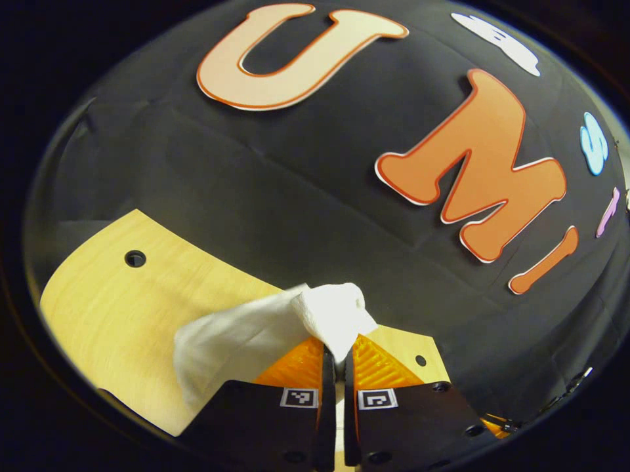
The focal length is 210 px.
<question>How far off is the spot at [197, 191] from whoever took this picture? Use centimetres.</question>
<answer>Somewhere near 38.0 centimetres.</answer>
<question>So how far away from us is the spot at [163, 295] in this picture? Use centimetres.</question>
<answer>It's roughly 33.5 centimetres from the lens.</answer>
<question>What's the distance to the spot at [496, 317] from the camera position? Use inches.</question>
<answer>17.8 inches or so.</answer>
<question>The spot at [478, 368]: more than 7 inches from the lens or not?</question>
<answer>yes</answer>
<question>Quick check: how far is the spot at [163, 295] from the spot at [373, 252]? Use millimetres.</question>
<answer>Just about 451 millimetres.</answer>
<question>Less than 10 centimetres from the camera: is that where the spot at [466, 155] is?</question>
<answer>no</answer>
